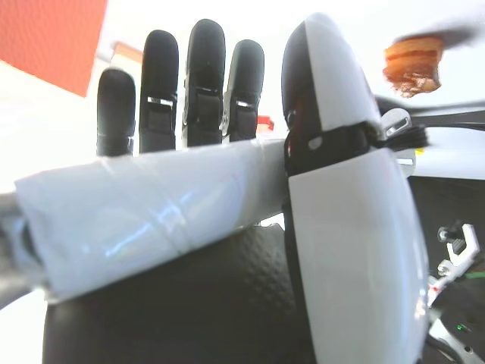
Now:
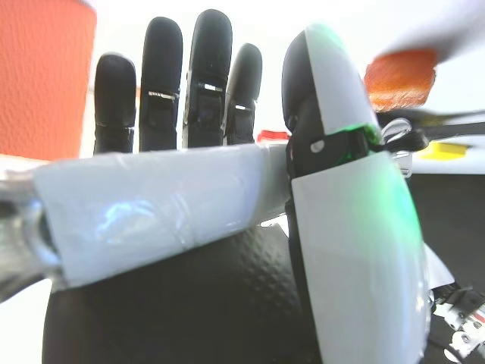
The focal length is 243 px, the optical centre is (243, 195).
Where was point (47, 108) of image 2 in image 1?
[64, 34]
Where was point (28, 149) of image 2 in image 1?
[41, 71]
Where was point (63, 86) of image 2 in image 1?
[82, 17]
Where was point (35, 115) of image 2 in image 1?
[52, 38]
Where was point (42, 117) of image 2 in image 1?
[58, 42]
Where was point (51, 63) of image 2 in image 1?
out of view
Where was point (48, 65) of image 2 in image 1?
out of view
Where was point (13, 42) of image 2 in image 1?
out of view
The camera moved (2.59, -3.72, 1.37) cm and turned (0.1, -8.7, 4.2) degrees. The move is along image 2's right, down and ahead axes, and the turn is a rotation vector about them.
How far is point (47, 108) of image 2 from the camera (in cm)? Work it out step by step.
In image 1: (64, 34)
Lens distortion: too large to triangulate
Estimated depth ≈ 14.1 cm
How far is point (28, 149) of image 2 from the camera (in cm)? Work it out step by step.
In image 1: (41, 71)
Lens distortion: too large to triangulate
Estimated depth ≈ 13.5 cm
